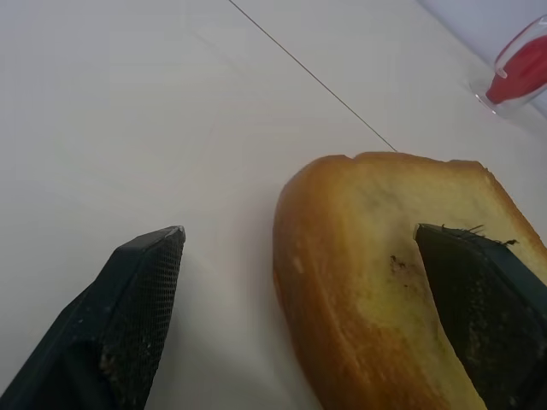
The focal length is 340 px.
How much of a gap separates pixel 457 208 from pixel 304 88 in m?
0.13

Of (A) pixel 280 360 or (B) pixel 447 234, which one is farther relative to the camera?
(A) pixel 280 360

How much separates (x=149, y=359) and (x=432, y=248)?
7.2 cm

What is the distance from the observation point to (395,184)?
0.404 ft

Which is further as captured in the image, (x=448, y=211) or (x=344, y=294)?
(x=448, y=211)

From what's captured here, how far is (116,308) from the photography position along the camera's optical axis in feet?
0.20

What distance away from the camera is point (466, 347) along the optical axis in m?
0.07

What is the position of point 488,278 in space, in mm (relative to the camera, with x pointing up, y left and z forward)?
(-15, -44, 68)

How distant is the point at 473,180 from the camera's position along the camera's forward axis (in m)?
0.16

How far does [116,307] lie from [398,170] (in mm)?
108

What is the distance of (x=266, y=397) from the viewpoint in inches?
3.98

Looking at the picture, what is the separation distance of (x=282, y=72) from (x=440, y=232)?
0.570ft

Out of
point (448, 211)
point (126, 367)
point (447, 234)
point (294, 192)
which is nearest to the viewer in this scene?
point (126, 367)

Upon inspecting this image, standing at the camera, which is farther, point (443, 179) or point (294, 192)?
point (443, 179)

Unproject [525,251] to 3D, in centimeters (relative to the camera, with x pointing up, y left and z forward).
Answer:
(-2.0, -10.8, 14.3)

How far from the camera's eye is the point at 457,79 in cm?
41.9

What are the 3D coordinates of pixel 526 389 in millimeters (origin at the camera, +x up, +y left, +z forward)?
(-34, -46, 61)

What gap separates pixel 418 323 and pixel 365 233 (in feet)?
0.09

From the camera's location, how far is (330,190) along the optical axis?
0.339 ft

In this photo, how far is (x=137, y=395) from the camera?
0.218ft

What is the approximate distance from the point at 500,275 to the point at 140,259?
7.2cm

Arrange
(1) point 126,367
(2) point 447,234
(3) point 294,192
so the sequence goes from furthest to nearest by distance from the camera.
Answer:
(3) point 294,192 > (2) point 447,234 > (1) point 126,367

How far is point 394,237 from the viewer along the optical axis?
10.6 cm
